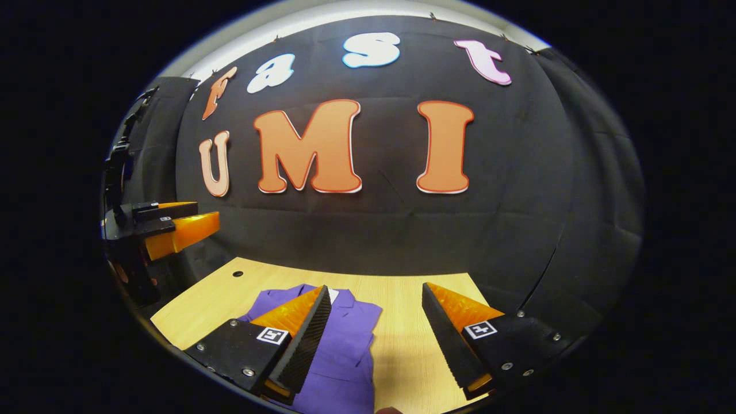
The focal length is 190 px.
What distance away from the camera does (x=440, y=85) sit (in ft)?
1.222

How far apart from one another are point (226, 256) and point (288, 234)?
0.494 m

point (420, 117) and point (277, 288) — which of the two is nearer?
point (420, 117)

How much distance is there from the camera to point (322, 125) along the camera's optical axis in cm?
45.1

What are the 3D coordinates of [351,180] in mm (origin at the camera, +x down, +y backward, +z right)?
(-102, -515, -50)

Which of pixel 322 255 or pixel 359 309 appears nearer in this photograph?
pixel 359 309

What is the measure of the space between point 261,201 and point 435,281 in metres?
0.725

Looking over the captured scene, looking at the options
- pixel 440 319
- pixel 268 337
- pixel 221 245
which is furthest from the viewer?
pixel 221 245

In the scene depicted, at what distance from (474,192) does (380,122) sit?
0.358 m

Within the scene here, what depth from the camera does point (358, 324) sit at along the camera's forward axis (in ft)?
1.335

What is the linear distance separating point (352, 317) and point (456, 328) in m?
0.458

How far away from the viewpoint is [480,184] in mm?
482

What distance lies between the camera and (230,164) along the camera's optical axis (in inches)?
21.06

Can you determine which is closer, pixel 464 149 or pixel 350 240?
pixel 464 149

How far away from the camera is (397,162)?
48.0 centimetres

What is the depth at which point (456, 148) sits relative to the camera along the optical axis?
1.452 ft

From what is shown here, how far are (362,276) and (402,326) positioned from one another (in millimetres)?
307

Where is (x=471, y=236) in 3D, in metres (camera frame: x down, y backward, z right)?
(0.095, -0.559, 0.351)

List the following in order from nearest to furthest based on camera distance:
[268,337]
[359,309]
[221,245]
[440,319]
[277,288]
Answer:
[268,337], [440,319], [359,309], [277,288], [221,245]

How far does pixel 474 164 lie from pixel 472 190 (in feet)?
0.295

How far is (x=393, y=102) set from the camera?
0.409 meters

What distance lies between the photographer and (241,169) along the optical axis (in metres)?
0.538

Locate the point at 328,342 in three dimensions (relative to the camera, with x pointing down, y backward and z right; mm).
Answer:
(350, -323, -96)
